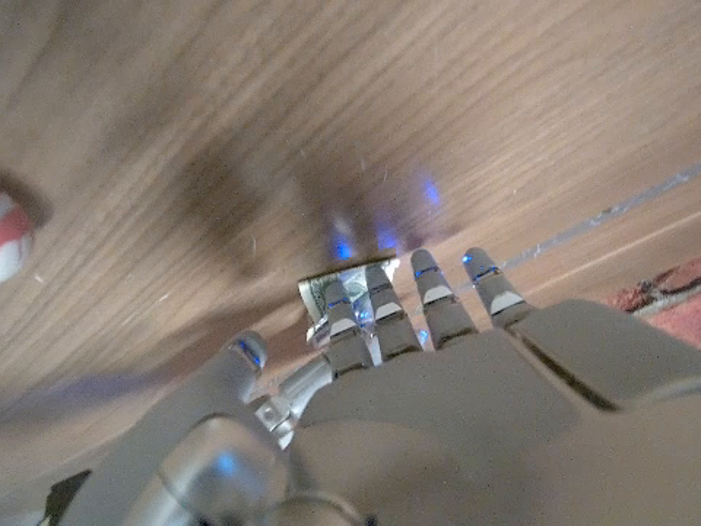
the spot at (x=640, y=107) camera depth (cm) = 17.8
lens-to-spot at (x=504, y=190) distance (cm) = 20.2
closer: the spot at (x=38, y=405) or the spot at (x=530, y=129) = spot at (x=530, y=129)
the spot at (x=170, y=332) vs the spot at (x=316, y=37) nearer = spot at (x=316, y=37)
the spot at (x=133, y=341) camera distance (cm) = 21.2
